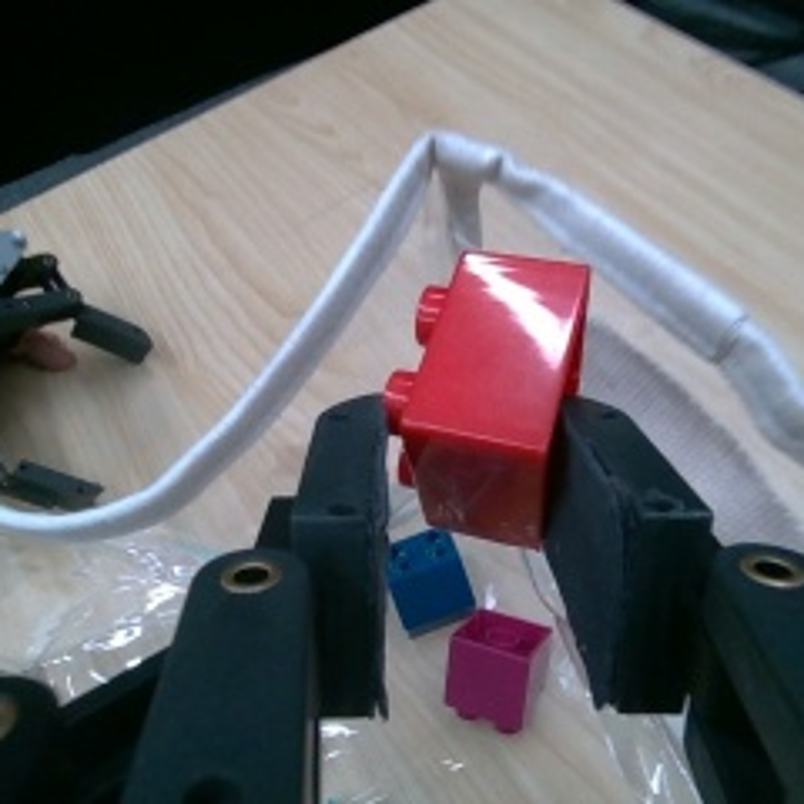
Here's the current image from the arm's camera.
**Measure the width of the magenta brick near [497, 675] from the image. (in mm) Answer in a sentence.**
The span of the magenta brick near [497, 675] from edge to edge is 34 millimetres.

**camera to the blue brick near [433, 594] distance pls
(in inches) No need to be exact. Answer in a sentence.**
In this image, the depth of the blue brick near [433, 594] is roughly 12 inches.

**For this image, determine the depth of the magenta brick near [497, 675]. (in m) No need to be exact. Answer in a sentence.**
The magenta brick near [497, 675] has a depth from the camera of 0.27 metres.

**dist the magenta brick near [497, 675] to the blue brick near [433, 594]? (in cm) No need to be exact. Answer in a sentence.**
A straight line from the magenta brick near [497, 675] to the blue brick near [433, 594] would be 4 centimetres long.

